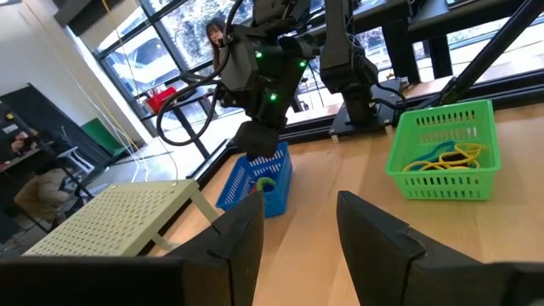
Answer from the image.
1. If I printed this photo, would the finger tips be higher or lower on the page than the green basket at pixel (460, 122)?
lower
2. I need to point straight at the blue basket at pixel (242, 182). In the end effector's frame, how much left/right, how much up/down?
7.4 centimeters left, 17.8 centimeters down
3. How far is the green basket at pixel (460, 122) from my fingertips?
39.2 centimeters
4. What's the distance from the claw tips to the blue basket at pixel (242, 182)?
43.8 centimeters
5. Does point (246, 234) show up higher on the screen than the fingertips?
no
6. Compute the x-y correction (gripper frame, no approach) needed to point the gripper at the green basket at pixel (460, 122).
25.8 centimeters right, 3.5 centimeters down
